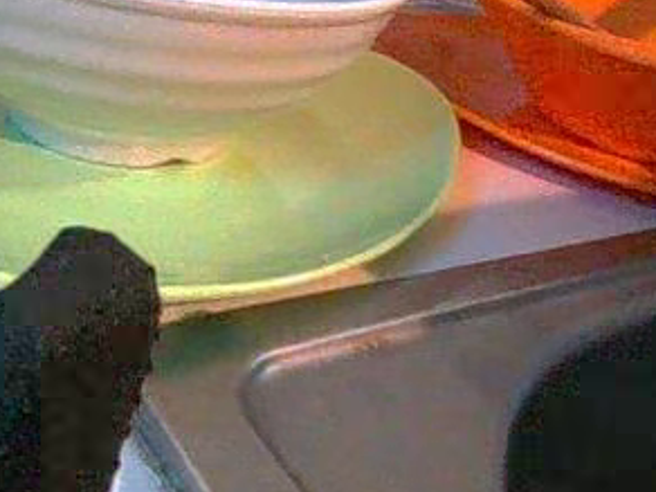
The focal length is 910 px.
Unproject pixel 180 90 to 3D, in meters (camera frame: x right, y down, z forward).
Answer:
(-0.035, -0.037, 0.220)

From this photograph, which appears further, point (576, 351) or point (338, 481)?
point (576, 351)

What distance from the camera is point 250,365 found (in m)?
0.203

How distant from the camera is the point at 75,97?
222 millimetres

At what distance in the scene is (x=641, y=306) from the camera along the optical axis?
0.273m

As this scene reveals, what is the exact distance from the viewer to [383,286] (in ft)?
0.792

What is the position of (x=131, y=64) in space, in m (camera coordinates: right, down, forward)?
(-0.045, -0.042, 0.210)

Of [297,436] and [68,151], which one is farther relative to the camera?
[68,151]

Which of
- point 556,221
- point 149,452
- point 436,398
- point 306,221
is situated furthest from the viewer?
point 556,221

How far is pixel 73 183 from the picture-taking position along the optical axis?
0.805 ft

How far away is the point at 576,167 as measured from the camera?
0.326 m

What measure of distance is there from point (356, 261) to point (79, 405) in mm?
154

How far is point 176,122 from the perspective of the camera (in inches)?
9.19

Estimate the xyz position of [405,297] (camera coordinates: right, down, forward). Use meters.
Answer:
(0.021, 0.014, 0.240)

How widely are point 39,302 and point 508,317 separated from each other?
18.0cm

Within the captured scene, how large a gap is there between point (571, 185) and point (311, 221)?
132 millimetres

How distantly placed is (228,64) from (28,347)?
14.9 cm

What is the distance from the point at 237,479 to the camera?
0.567ft

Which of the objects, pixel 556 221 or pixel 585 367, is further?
pixel 556 221

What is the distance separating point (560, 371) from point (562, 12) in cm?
20.1

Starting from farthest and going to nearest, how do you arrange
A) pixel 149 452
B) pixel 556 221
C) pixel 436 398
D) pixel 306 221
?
1. pixel 556 221
2. pixel 306 221
3. pixel 436 398
4. pixel 149 452

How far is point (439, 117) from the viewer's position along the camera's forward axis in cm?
31.5

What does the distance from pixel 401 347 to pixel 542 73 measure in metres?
0.162
